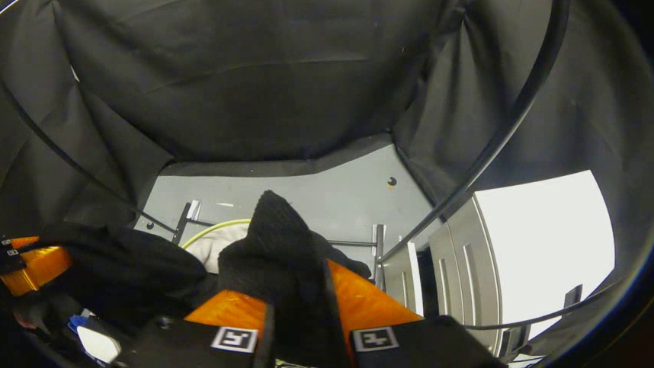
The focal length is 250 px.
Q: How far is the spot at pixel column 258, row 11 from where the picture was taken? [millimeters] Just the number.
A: 509
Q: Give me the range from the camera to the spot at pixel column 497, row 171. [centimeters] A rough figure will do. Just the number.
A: 70
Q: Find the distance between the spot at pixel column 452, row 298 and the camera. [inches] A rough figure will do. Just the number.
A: 16
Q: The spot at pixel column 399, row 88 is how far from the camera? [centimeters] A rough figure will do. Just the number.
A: 87
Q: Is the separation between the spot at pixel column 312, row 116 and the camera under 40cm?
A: No.
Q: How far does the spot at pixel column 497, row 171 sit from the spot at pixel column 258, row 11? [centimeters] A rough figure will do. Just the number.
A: 98
